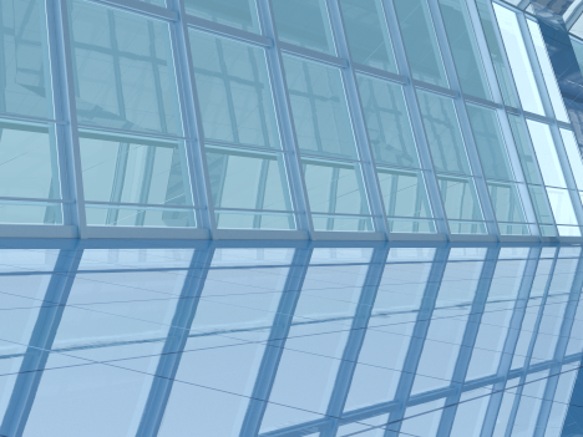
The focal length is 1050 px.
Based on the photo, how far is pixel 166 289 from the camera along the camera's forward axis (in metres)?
6.32

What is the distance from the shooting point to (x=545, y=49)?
20.3 metres

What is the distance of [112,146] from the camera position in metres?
44.6

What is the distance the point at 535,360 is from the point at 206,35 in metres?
38.1

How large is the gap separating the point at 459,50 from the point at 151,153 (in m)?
12.7

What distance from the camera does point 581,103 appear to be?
69.7 ft

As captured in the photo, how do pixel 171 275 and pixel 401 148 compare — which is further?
pixel 401 148

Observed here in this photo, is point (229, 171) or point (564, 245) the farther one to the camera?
point (229, 171)

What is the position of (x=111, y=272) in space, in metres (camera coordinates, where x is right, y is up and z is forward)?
(-1.10, -0.32, 6.98)

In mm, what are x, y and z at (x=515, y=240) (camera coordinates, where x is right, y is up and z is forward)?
(3635, -276, 18981)

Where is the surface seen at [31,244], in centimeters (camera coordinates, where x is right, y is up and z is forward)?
(-194, -20, 844)

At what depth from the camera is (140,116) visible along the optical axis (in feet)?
144

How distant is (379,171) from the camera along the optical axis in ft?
122

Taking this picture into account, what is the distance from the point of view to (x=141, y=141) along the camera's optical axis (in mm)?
43699

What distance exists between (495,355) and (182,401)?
2038mm

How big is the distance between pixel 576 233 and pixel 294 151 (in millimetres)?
8598

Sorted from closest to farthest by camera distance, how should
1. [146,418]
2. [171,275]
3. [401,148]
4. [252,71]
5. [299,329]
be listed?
[146,418] → [299,329] → [171,275] → [401,148] → [252,71]

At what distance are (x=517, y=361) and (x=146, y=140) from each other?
39.2 meters

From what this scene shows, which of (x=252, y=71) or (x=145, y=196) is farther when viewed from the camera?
(x=145, y=196)

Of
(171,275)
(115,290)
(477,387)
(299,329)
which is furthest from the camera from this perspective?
(171,275)

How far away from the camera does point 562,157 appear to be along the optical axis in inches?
798

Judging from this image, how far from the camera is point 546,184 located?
2043 centimetres

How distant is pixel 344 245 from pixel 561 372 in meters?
7.79
